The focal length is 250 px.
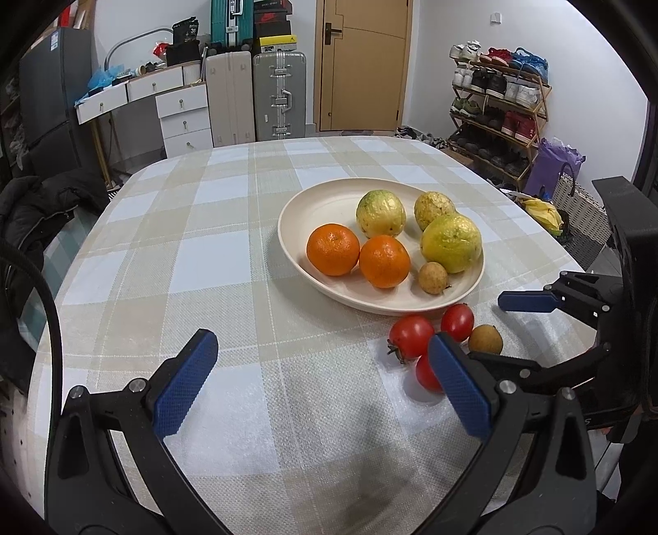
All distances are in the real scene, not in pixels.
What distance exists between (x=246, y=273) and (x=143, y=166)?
2124 mm

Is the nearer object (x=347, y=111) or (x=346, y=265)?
(x=346, y=265)

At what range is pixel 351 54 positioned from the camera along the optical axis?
1.52m

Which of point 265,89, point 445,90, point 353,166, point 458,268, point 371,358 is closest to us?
point 371,358

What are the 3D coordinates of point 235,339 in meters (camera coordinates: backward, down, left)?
(-0.190, 0.066, 0.072)

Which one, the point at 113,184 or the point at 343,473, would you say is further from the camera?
the point at 113,184

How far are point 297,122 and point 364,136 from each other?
3.182 feet

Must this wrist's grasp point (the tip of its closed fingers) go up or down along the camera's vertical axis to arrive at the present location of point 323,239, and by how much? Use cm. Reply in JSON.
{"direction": "up", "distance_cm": 5.2}

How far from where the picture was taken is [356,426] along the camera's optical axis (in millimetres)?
143

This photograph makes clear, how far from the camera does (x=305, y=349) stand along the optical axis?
189 millimetres

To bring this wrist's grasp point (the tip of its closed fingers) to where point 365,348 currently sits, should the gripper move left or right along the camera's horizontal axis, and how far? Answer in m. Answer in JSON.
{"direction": "right", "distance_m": 0.033}

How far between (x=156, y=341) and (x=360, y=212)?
23.9 cm

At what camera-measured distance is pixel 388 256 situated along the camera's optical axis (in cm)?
21.0

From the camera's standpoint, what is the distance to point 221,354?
0.18 m

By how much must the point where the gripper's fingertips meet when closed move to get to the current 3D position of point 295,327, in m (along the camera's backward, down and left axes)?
(-0.072, 0.022, 0.023)

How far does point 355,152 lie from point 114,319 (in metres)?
0.52

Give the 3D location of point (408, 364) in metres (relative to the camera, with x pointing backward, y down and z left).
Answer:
(-0.179, 0.083, -0.067)

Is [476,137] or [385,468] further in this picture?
[476,137]

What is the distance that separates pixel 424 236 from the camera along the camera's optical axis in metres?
0.24

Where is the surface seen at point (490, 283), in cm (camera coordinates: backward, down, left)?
(-24.3, 2.9, -19.0)

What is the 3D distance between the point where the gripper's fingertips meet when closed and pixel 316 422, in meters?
0.08

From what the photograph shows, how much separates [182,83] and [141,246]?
1524 mm

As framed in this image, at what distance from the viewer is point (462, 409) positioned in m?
0.07

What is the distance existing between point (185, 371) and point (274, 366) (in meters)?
0.11

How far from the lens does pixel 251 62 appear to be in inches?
43.45

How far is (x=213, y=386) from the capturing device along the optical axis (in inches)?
6.19

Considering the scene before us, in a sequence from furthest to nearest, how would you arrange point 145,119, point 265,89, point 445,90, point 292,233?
1. point 445,90
2. point 145,119
3. point 265,89
4. point 292,233
